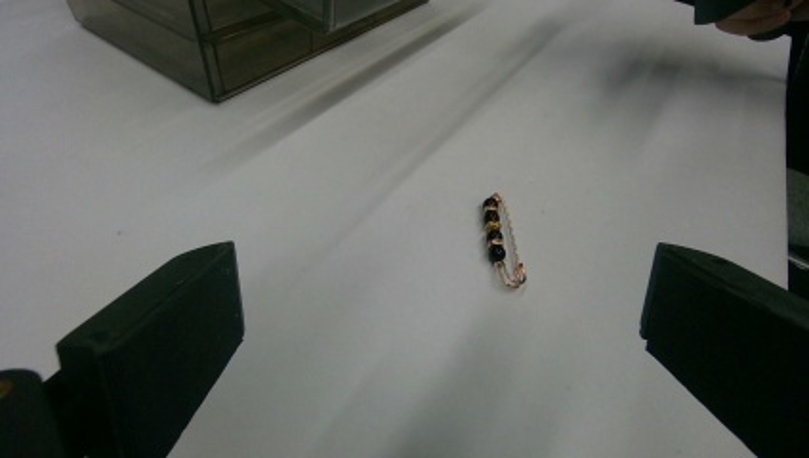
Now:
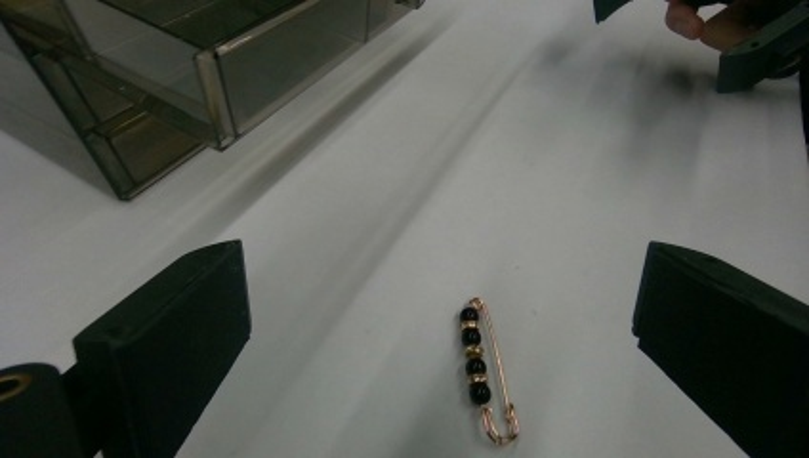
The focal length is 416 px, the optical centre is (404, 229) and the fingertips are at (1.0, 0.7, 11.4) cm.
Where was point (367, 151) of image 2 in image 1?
[410, 91]
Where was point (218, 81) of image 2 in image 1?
out of view
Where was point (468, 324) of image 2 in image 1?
[489, 208]
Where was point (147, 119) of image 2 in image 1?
[254, 34]
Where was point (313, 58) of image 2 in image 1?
out of view
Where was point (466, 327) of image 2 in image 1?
[488, 210]
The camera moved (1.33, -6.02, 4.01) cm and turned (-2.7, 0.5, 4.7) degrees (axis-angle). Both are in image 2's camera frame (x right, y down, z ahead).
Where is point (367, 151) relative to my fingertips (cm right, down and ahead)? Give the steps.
In image 1: (410, 91)
Lens distortion: small
With the camera's turn undone = (410, 91) rotated by (2.7, -0.5, -4.7) degrees = (394, 69)
Disparity in y = 69 - 151 = -82 px
Pixels from centre = 69 - 229 = -160 px
Depth = (focal length × move down - pixels from centre × move ahead) / disparity = (416 × (-6.02) - (-160) × 4.01) / (-82) = (-2504.32 - (-641.6)) / (-82) = -1862.72 / (-82) = 22.7 cm
Right of the camera = (x - centre x) × depth / focal length = (367 - 404) × 22.7 / 416 = -2.0 cm
Down from the camera = (y - centre y) × depth / focal length = (151 - 229) × 22.7 / 416 = -4.3 cm
From the fingertips = (right, down, depth) - fingertips = (-2.0, -4.3, 22.7) - (1.0, 0.7, 11.4) = (-3.0, -5.0, 11.3) cm
If I closed now, would that point be between the fingertips? no
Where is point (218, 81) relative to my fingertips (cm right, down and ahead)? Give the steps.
In image 1: out of view, so can't triangulate
Depth by eye ≈ 11.1 cm
Right of the camera = (x - centre x) × depth / focal length = (218 - 404) × 11.1 / 416 = -5.0 cm
Down from the camera = (y - centre y) × depth / focal length = (81 - 229) × 11.1 / 416 = -3.9 cm
From the fingertips = (right, down, depth) - fingertips = (-5.0, -3.9, 11.1) - (1.0, 0.7, 11.4) = (-6.0, -4.6, -0.3) cm
If I closed now, would that point be between the fingertips? no
